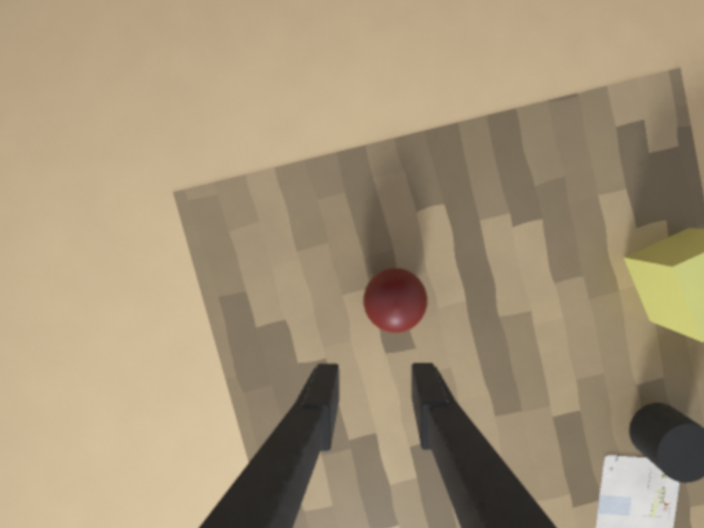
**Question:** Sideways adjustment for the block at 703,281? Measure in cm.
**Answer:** right by 18.3

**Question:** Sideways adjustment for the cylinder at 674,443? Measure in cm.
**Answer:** right by 18.4

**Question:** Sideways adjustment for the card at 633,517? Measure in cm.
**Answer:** right by 17.9

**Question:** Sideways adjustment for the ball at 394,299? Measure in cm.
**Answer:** right by 1.1

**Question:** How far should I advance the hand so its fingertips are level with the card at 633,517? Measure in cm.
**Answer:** 13.4

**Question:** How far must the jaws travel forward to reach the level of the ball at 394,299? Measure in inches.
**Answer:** 3.7

